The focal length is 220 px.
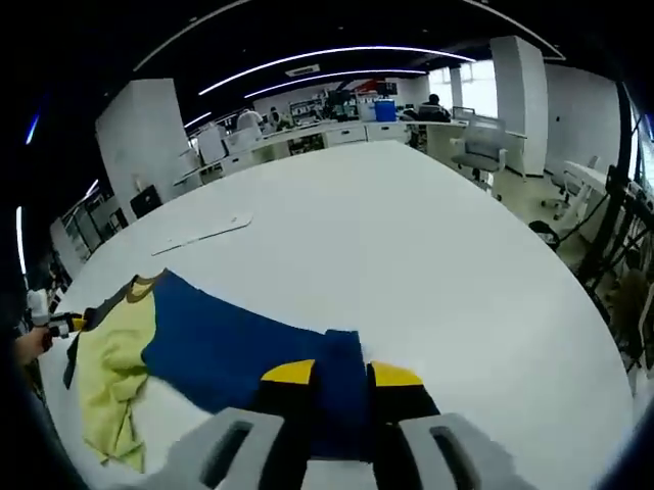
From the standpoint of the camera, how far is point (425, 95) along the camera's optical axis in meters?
4.380

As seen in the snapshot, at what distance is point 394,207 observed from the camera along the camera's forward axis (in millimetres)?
328

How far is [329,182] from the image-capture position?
472 millimetres

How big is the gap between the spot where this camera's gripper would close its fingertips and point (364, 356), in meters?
0.032

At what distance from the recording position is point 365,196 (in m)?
0.377

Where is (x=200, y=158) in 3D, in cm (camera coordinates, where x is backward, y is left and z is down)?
(-192.3, 159.7, -122.9)

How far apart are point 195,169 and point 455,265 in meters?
2.684

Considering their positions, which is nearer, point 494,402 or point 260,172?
point 494,402

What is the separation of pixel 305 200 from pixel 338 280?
242mm

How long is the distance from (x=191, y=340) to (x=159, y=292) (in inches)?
5.69

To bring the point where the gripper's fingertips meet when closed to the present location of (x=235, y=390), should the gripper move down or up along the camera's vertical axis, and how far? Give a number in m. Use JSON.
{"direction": "down", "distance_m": 0.043}

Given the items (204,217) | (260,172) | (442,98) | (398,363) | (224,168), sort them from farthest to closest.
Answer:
(442,98) → (224,168) → (260,172) → (204,217) → (398,363)

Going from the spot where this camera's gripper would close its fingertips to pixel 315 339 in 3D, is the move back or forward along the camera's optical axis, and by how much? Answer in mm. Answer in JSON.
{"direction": "forward", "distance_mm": 27}

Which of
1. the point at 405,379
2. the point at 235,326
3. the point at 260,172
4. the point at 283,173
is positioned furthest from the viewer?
the point at 260,172

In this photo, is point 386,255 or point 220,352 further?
point 386,255

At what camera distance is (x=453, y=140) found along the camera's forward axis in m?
1.815

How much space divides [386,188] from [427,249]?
20.5cm

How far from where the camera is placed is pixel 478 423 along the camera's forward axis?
0.092 meters

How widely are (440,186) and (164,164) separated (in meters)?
2.965

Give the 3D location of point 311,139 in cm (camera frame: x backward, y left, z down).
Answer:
(-410.7, 58.1, -271.2)

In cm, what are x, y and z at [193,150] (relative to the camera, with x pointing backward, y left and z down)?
(-186.8, 170.5, -134.3)

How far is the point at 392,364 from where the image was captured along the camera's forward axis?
14.4 cm

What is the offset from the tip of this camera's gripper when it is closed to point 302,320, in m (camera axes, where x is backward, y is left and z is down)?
(-0.064, 0.043, -0.004)

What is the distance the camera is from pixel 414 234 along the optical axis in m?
0.264

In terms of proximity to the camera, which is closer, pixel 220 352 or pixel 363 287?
pixel 220 352

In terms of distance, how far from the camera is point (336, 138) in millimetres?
1915

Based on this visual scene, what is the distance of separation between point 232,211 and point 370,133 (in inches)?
77.32
